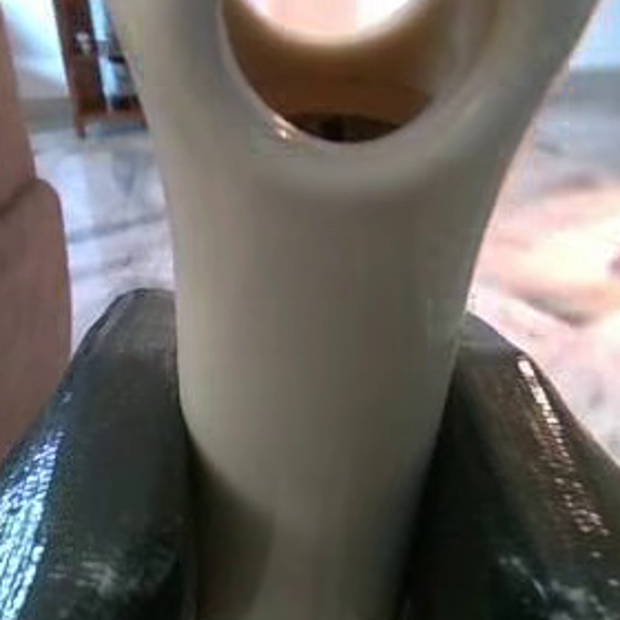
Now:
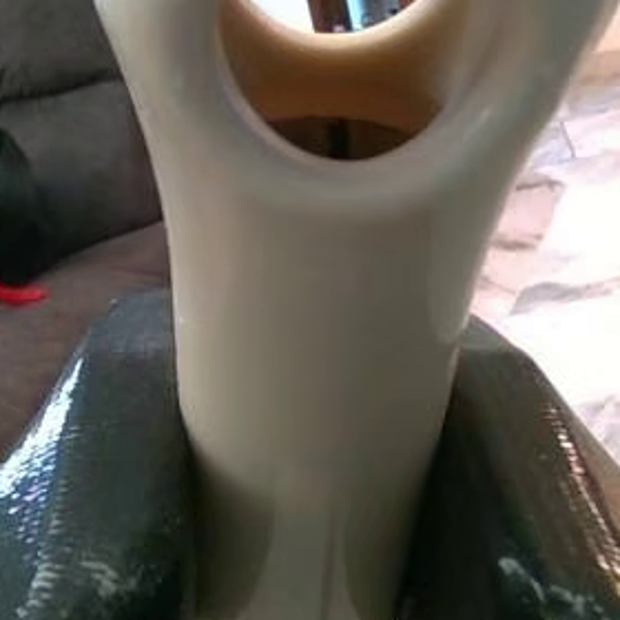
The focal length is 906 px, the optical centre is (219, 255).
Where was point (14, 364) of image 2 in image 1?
out of view
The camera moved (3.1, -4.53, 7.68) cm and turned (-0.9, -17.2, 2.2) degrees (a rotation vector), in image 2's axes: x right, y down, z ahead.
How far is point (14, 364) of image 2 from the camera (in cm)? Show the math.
Same point in image 1: out of view, so can't triangulate
Depth ≈ 85.9 cm
